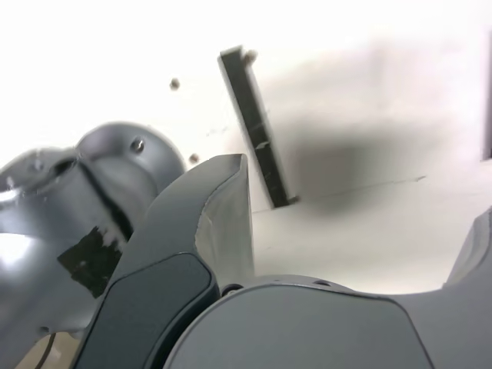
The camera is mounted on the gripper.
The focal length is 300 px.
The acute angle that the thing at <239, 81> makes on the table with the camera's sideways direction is 72 deg.
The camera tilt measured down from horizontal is 59 deg.
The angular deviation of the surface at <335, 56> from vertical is 90 deg.
